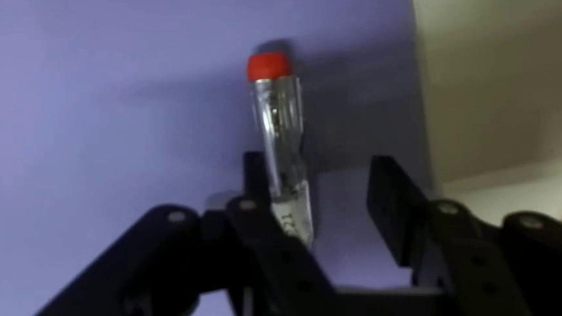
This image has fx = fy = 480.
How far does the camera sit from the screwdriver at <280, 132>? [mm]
About 169 millimeters from the camera.
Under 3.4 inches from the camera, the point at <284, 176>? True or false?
false
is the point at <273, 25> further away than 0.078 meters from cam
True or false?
true
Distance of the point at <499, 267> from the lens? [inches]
Roughly 4.0 inches from the viewpoint.
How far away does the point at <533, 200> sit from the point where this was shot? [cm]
Around 19.3 centimeters.
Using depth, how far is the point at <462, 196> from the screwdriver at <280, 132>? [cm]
Around 7.7 centimeters.
